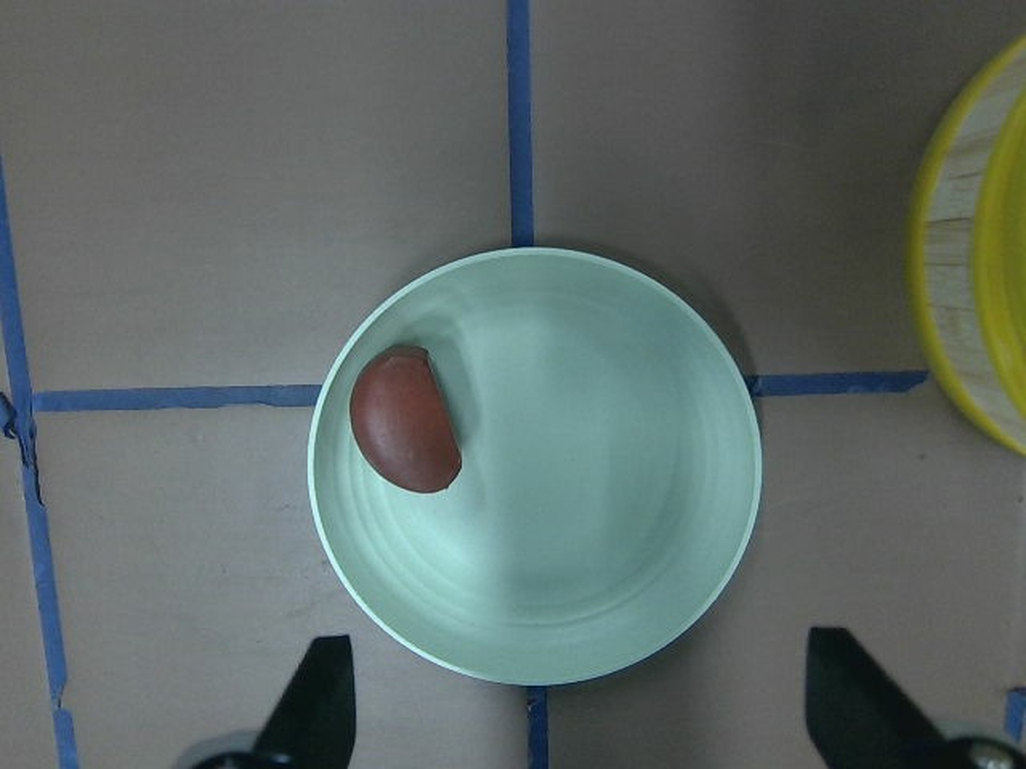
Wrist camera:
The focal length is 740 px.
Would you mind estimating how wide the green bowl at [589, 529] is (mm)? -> 199 millimeters
